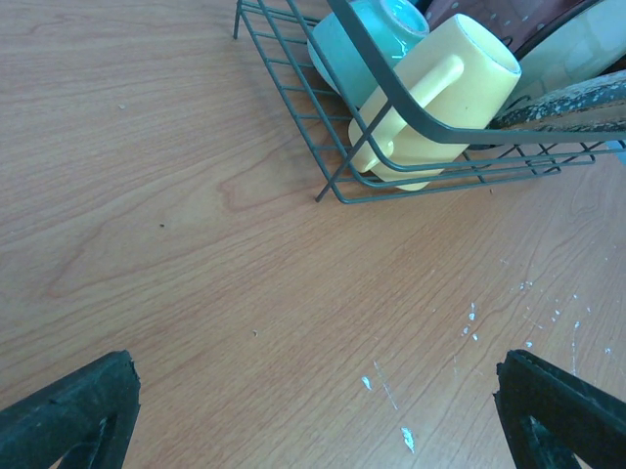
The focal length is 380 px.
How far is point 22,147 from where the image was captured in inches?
7.99

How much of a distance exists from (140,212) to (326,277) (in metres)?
0.119

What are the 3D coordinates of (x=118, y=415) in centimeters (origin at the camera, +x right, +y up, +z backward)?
(-4.4, -4.1, -8.7)

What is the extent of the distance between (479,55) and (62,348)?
0.267 m

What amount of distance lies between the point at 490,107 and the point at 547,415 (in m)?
0.221

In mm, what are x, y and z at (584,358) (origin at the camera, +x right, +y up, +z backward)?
(239, -106, -329)

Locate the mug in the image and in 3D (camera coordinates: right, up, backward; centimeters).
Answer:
(435, 98), at (7.9, 8.7, -24.0)

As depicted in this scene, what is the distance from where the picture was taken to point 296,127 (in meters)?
0.312

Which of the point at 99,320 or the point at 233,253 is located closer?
the point at 99,320

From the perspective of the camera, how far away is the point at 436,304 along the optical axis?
0.282 m

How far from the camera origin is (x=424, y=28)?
0.302m

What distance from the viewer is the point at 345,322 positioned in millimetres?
238

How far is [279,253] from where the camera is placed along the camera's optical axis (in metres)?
0.243

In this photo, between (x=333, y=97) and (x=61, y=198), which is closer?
(x=61, y=198)

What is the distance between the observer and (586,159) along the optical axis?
0.579 metres

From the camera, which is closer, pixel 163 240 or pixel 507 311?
pixel 163 240

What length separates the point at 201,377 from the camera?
0.186 m

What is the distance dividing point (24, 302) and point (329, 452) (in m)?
0.161
